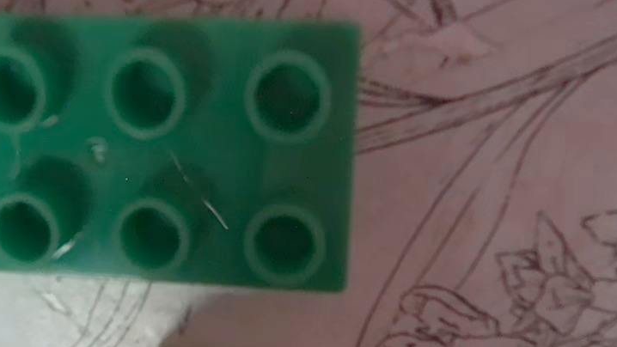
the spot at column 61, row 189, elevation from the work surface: 2.1 centimeters
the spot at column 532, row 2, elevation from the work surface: 0.0 centimeters
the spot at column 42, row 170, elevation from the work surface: 2.1 centimeters
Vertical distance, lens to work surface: 8.8 centimeters
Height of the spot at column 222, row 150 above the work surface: 2.0 centimeters
